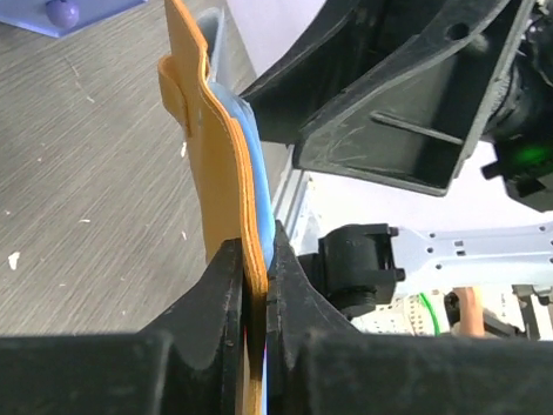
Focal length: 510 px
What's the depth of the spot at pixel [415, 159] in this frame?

21.3 centimetres, roughly.

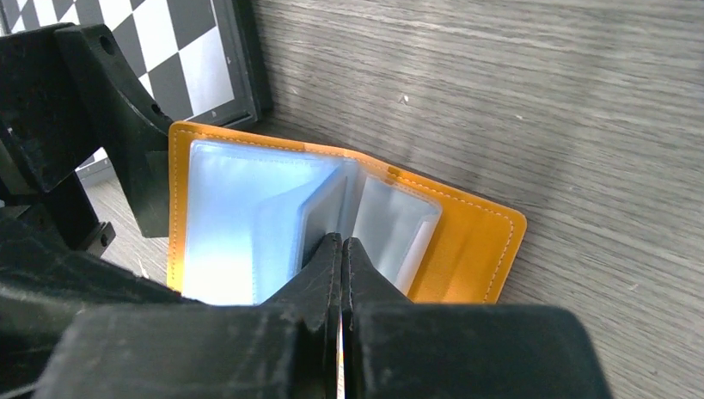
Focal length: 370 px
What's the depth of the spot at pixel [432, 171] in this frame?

15.1 centimetres, roughly.

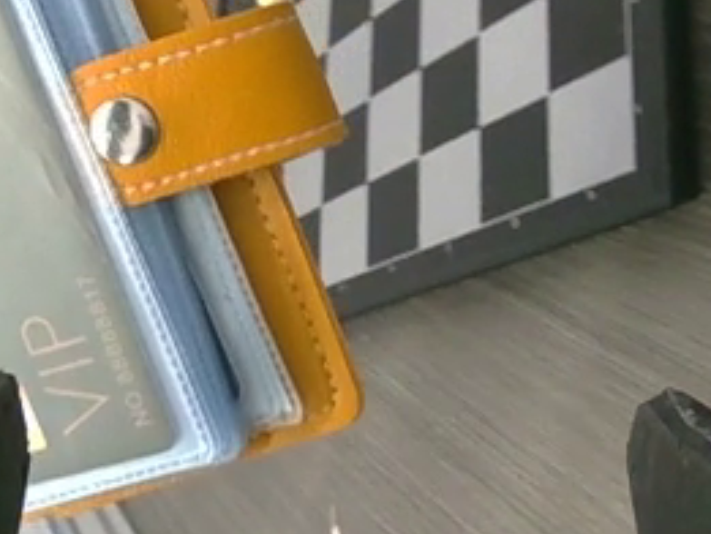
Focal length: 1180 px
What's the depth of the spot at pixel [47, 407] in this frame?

18.4 centimetres, roughly.

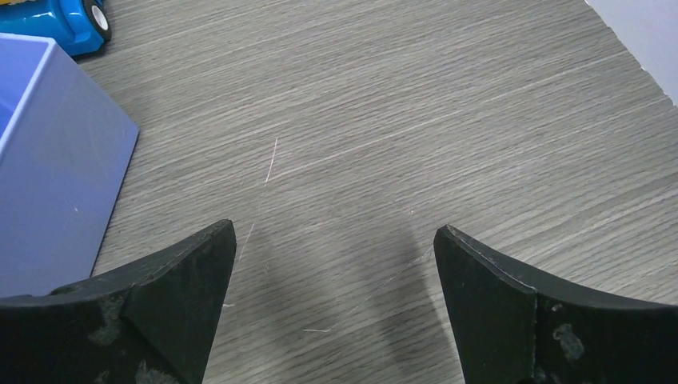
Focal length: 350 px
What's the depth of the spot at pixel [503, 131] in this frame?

20.4 centimetres, roughly.

